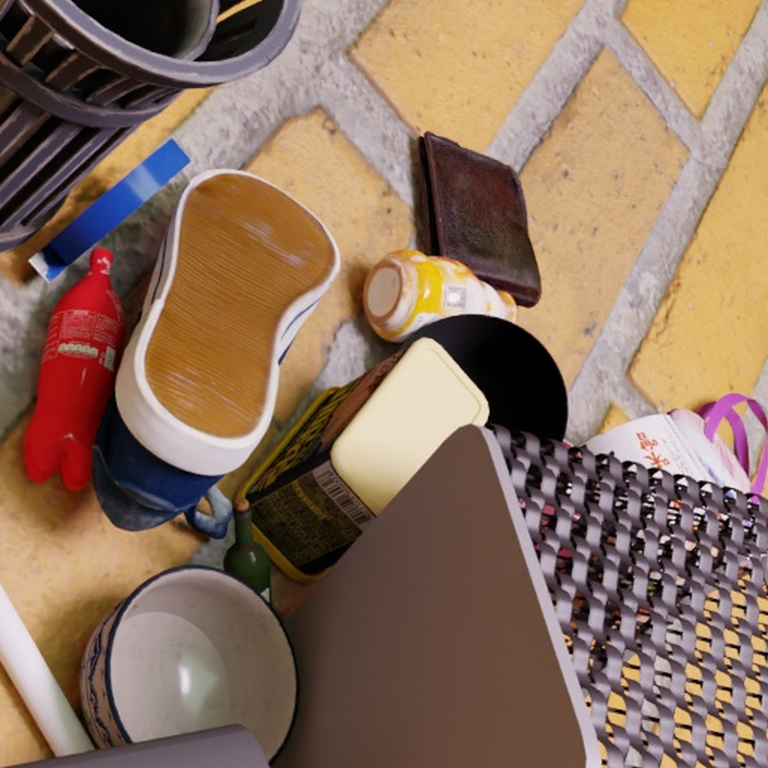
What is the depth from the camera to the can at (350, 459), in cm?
81.8
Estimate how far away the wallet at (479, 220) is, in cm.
100.9
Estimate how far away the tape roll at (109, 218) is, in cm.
76.4
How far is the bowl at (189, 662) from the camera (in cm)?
71.8
